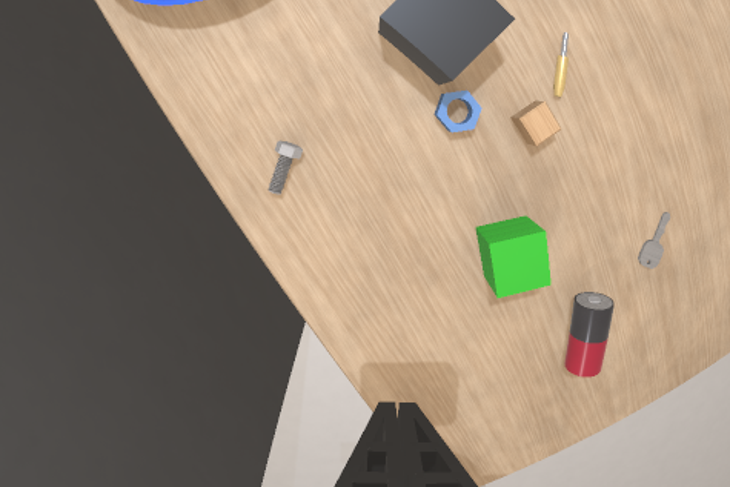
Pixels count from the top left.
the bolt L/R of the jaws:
left
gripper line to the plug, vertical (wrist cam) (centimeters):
up: 12
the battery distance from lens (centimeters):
29
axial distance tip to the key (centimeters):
20
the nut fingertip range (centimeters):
21
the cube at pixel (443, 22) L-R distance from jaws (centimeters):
right: 3
